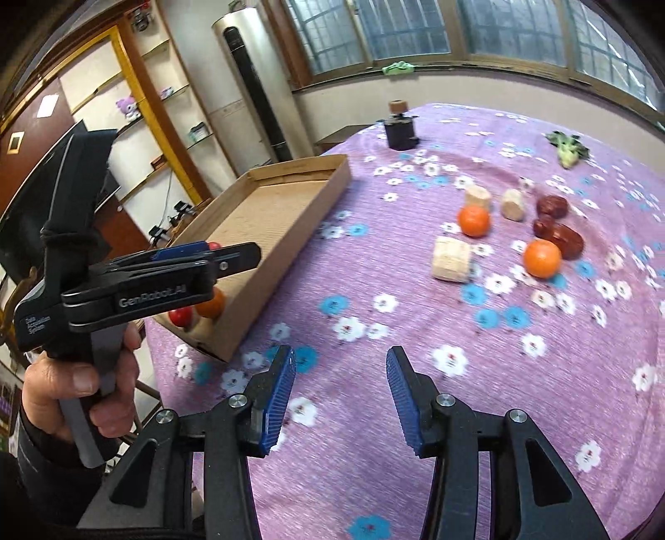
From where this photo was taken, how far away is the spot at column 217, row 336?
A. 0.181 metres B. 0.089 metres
A. 0.181 metres

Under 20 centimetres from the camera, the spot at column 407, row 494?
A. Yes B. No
A. Yes

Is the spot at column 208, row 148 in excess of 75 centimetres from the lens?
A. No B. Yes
B. Yes

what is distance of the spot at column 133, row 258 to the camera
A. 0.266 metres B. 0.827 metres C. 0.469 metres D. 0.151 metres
D. 0.151 metres

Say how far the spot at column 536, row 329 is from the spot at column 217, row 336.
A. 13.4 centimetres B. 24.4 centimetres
B. 24.4 centimetres

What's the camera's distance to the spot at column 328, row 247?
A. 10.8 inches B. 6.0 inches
A. 10.8 inches

